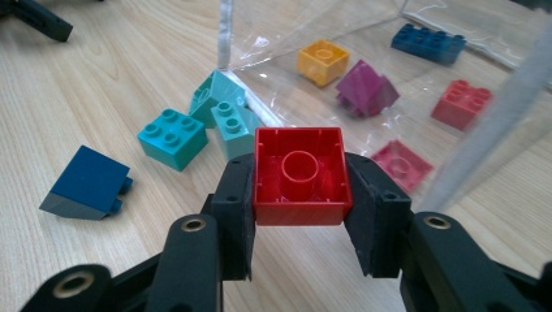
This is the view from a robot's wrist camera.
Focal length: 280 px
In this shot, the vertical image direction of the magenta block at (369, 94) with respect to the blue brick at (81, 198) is up.
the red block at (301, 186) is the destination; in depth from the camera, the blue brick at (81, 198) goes closer
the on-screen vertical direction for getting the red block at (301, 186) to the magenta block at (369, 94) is up
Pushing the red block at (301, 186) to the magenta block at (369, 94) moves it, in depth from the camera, farther
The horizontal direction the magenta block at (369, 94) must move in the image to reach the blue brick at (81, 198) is left.
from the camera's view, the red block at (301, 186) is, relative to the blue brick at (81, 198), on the right.
